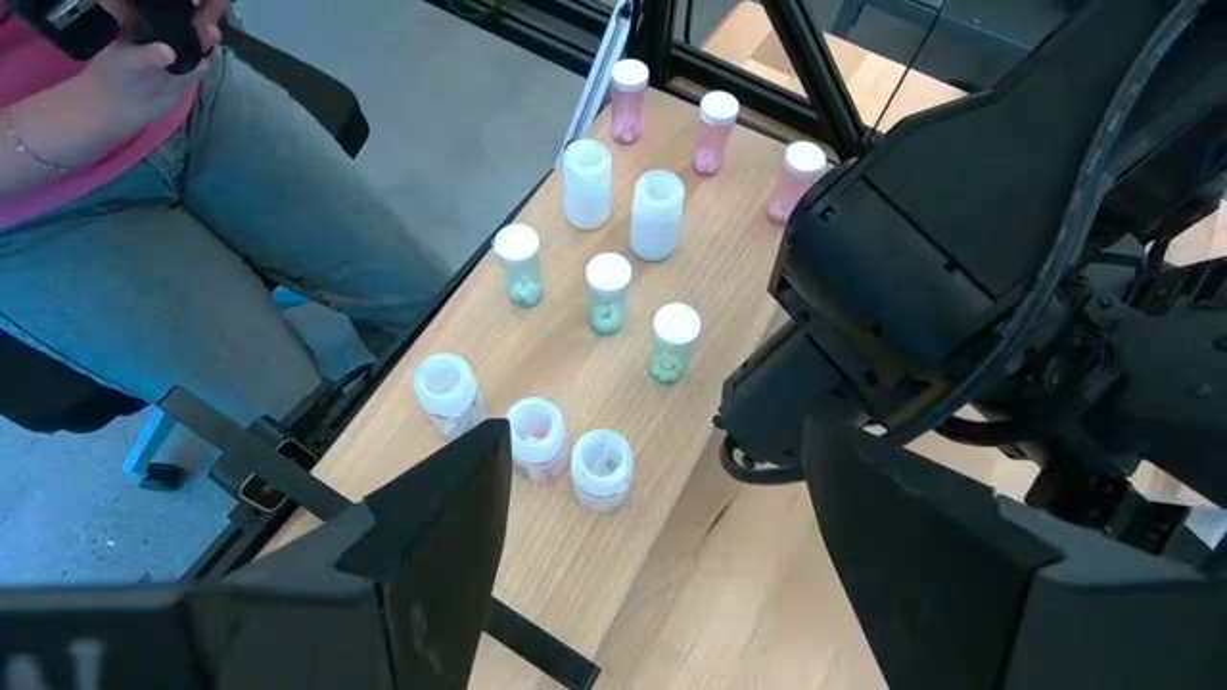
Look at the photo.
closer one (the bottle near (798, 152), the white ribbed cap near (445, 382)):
white ribbed cap
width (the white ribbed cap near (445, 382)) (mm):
33
